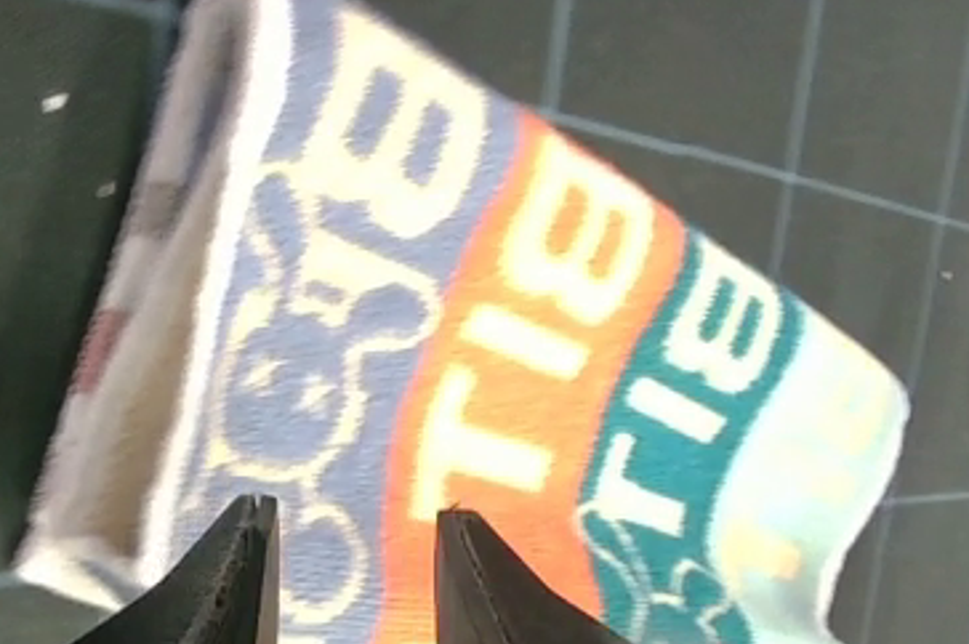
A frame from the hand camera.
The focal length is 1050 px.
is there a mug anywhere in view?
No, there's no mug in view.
Could you work out how far sideways the hand has to go to line up with the folded towel at pixel 456,365 (cm)? Round it. Leave out the unit. Count right as positive.
2
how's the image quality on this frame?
Soft and a bit blurry, brightest areas washed out
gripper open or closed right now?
The gripper is open, with a clear gap between its two jaws.
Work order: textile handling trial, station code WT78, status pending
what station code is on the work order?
The station code on the work order is WT78.
